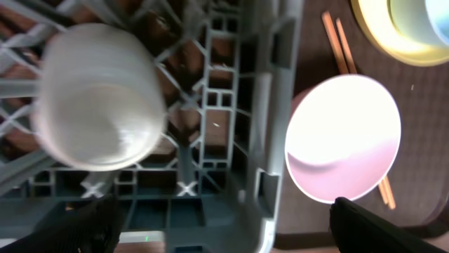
**Question:** Is it an upward or downward move in the gripper's image to point at the small white cup seen at column 99, row 116?
**Answer:** Up

**Question:** The small white cup seen at column 99, row 116 — how far ahead of the fingertips along the approach axis?
**Answer:** About 2.9 centimetres

**Question:** Is the small white cup seen at column 99, row 116 right of the gripper or left of it?
**Answer:** Left

